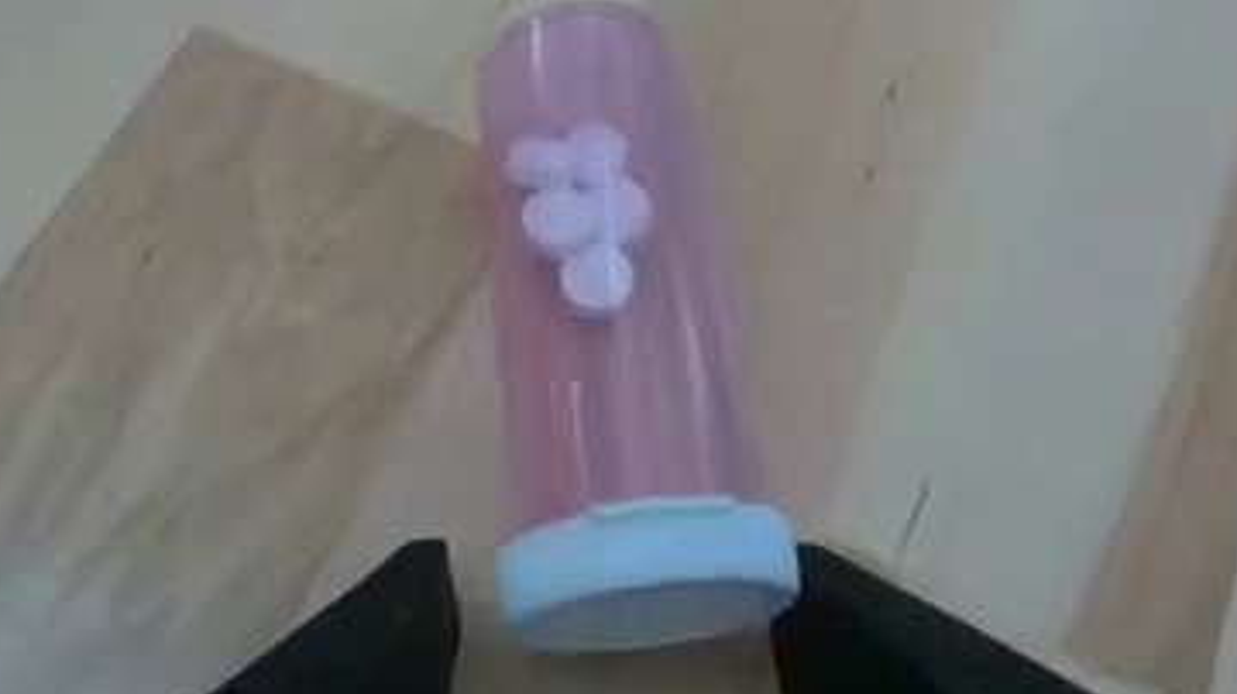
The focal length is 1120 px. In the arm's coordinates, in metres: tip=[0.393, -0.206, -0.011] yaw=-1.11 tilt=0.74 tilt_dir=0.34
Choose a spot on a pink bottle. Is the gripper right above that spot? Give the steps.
Pink bottle: at (606, 321)
Spot straight below the gripper: (608, 599)
Error right in the picture ≈ -0.002 m
Error up in the picture ≈ 0.023 m
Picture right, in the arm's axes = (cos(yaw), sin(yaw)) = (cos(-1.11), sin(-1.11)) = (0.445, -0.896)
Picture up, in the arm's axes = (-sin(yaw), cos(yaw)) = (0.896, 0.445)
Move = error right × picture right + error up × picture up = -0.002 × (0.445, -0.896) + 0.023 × (0.896, 0.445) = (0.020, 0.012) m
New position = tip + move = (0.393, -0.206) + (0.020, 0.012) = (0.413, -0.194) m
Distance to move = √(0.020² + 0.012²) = 0.023 m
Lined up (within 0.02 m)? 0.023 ≥ 0.02, so no
